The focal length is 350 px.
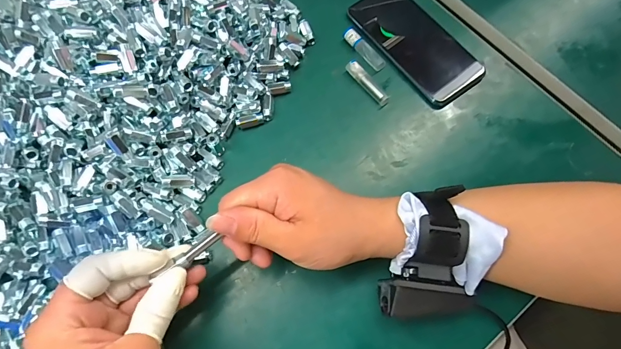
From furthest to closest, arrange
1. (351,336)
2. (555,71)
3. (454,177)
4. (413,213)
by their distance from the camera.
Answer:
1. (555,71)
2. (454,177)
3. (351,336)
4. (413,213)

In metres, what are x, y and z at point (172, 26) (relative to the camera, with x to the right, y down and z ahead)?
(-0.133, -0.143, 0.340)

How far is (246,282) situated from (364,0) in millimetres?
333

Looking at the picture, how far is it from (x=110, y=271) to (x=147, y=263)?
0.021 metres

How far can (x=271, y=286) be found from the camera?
303 mm

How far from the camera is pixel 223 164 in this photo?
13.46 inches

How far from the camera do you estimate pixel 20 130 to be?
0.309 meters

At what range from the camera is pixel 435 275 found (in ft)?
0.869

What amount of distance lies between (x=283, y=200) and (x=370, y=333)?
0.136 meters

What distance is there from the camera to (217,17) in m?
0.356

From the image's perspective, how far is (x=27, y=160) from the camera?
315 millimetres

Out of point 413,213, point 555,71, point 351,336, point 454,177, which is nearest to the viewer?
point 413,213

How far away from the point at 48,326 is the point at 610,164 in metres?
0.472

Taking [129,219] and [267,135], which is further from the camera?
[267,135]

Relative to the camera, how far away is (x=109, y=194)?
11.56 inches

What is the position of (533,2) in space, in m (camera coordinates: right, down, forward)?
(0.273, -0.210, 0.437)

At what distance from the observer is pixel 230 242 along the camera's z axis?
0.826ft

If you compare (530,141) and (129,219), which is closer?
(129,219)

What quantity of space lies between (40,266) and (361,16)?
1.304 feet

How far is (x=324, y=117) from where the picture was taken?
36.4 centimetres

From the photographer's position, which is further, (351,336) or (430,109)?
(430,109)

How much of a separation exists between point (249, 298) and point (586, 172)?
338 mm

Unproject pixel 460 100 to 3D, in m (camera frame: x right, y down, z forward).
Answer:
(0.155, -0.077, 0.369)
